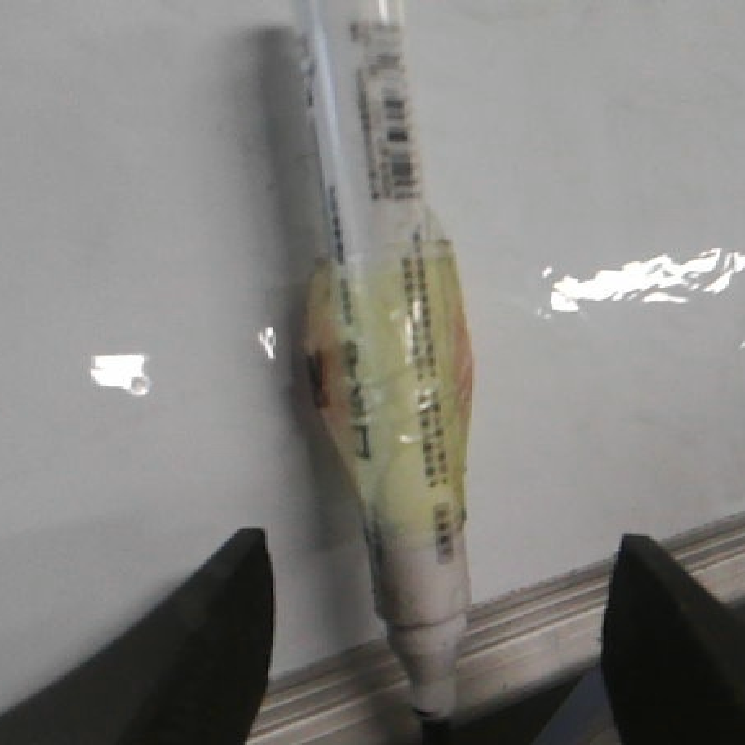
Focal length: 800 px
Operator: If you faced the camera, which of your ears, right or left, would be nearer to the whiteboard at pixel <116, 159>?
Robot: right
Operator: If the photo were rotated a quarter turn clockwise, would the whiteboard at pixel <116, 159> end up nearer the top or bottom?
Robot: top
